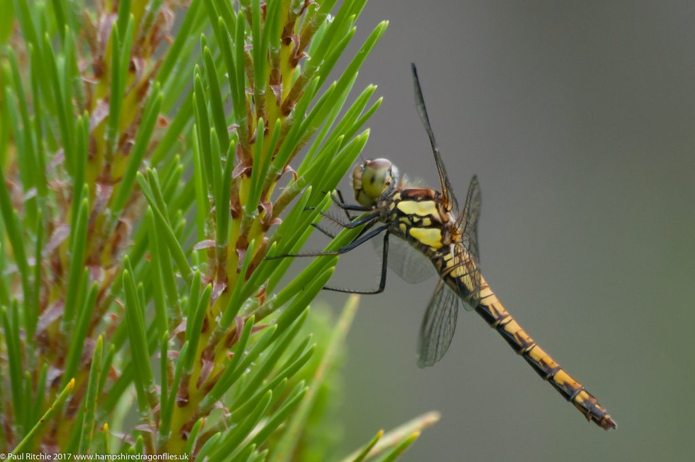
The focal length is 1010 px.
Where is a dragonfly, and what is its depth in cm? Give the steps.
Location: (448, 261)
Edge pixels: (362, 164), (604, 429)
Size in pixels = √((604 - 362)² + (429 - 164)²) = 359 px
True size ≈ 3.1 cm
Distance from the camera = focal length · true size / size in pixels = 1010 · 3.1 / 359 = 8.7 cm
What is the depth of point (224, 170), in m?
0.05
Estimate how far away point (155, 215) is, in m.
0.05
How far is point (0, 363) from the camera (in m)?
0.05
